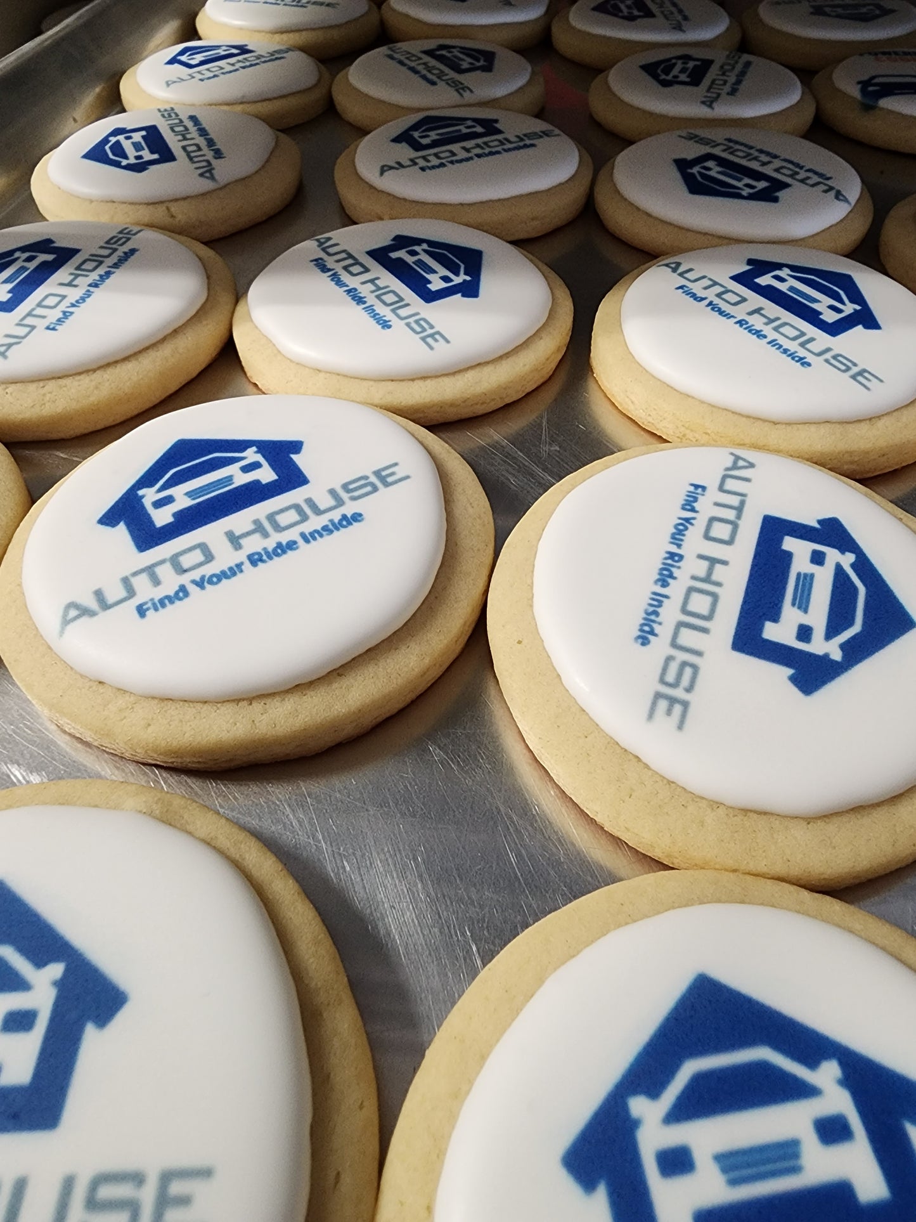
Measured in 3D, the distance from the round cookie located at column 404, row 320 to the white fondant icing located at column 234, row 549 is 7 cm.
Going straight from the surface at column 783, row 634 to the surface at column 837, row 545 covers 2 cm.
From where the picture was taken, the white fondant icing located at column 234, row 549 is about 20 cm away.
